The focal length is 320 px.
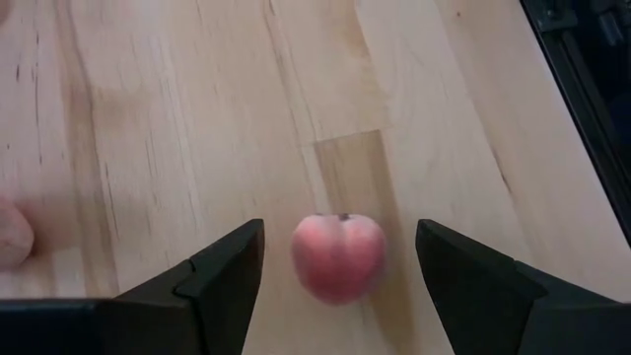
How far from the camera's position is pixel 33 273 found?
11.1 centimetres

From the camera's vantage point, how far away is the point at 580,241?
0.145 meters

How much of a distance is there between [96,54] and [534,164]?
0.203 m

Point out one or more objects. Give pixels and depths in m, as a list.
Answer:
- pink peach (338,253): 0.106 m

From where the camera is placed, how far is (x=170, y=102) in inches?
5.21

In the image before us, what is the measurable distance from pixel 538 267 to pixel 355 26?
5.48 inches

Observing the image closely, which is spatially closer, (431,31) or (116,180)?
(116,180)

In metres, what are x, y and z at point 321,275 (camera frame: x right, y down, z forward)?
(0.001, 0.031, 0.106)

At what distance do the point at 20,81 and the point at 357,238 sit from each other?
0.145 m

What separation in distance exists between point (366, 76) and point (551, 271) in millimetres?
121

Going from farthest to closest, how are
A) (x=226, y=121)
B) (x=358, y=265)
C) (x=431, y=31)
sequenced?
(x=431, y=31) → (x=226, y=121) → (x=358, y=265)

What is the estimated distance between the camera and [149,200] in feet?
0.401

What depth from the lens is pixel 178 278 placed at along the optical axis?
65 mm

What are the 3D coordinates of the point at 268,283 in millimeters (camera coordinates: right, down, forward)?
(-19, 39, 122)

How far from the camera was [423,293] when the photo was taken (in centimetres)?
13.0

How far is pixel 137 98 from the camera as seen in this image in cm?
13.1

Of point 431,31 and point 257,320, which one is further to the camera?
point 431,31

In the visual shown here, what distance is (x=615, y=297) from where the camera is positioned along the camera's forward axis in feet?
0.464
